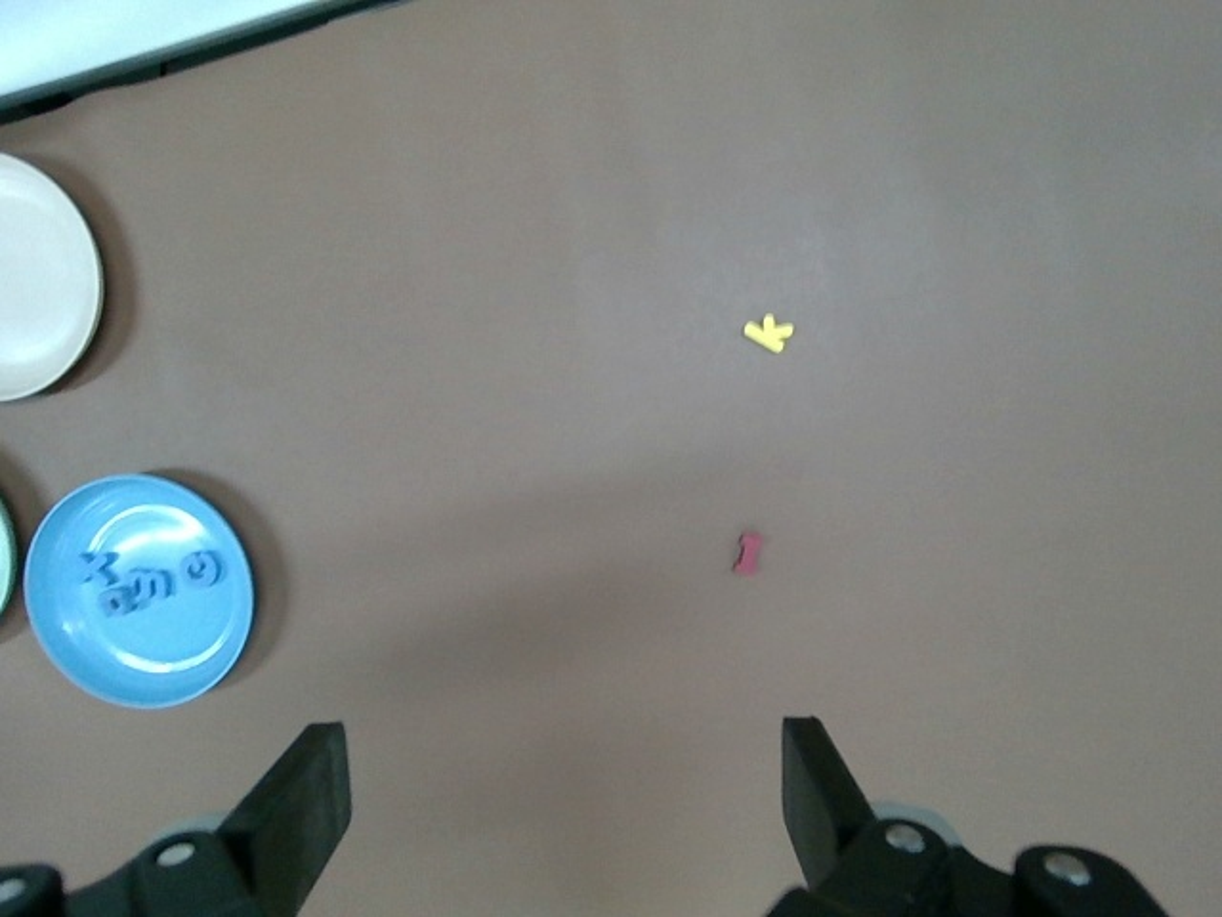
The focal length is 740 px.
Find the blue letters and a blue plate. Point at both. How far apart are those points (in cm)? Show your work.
Blue letters: at (144, 579), depth ~ 62.7 cm
Blue plate: at (201, 660), depth ~ 62.7 cm
Gap across the image ~ 8.4 cm
Depth gap = 62.7 - 62.7 = 0.0 cm
Distance = sqrt(gap across the image**2 + depth gap**2) = sqrt(8.4**2 + 0.0**2) = 8.4 cm
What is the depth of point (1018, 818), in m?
0.603
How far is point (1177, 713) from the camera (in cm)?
58.5
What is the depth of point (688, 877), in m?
0.629
